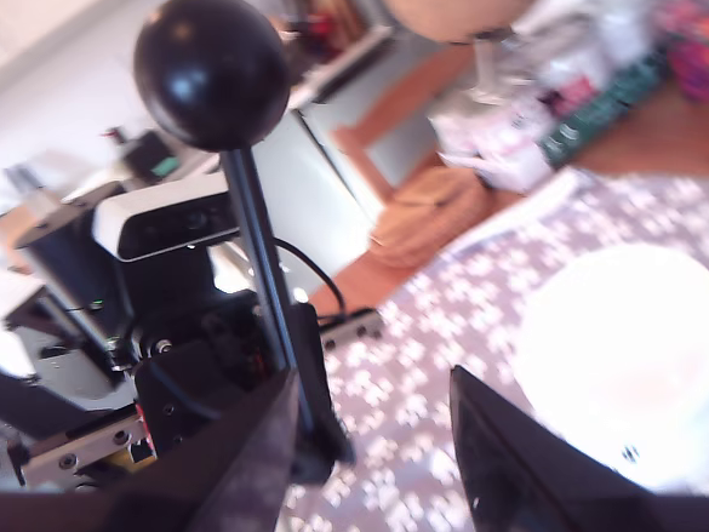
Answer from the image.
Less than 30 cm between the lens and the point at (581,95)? No
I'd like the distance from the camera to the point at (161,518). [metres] 0.065 m or so.
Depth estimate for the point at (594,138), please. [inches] Approximately 27.8 in.
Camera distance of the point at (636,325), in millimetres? Approximately 361 mm.
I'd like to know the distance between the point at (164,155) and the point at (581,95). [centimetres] About 200.4 cm.
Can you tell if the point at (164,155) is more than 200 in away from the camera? No
